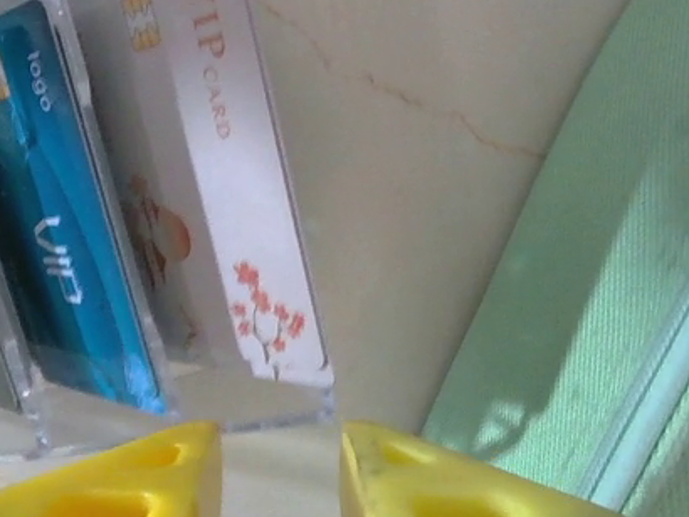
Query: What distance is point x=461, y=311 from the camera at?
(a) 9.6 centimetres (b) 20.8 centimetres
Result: b
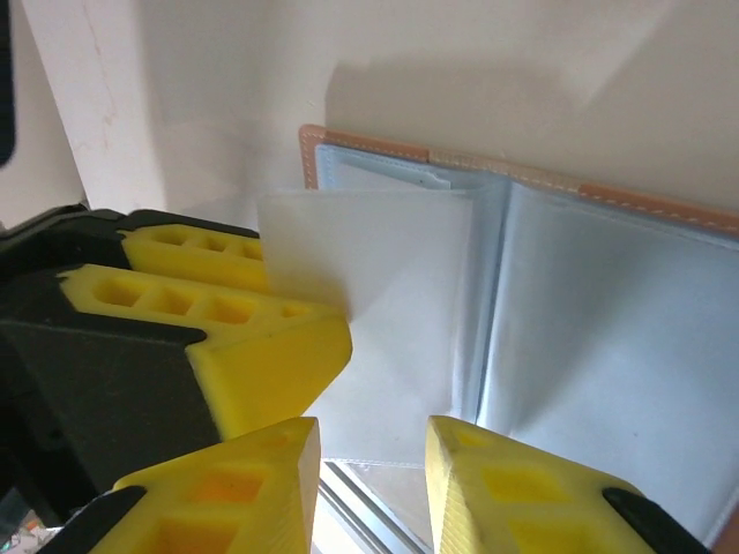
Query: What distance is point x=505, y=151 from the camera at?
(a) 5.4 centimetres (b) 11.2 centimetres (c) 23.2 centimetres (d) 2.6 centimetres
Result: b
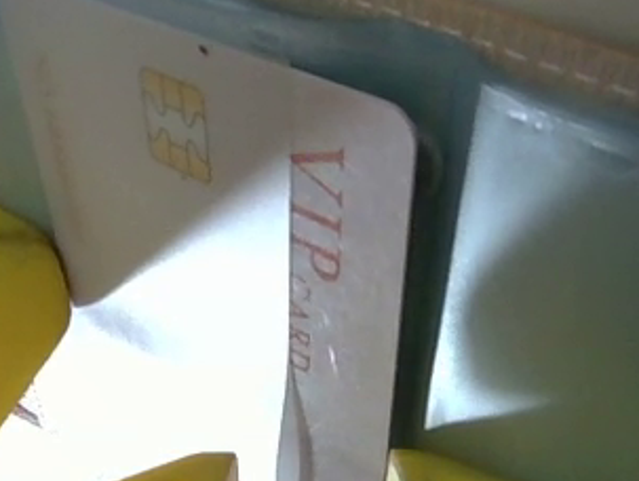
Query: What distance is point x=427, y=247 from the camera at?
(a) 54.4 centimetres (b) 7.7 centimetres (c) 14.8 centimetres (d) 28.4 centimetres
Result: b
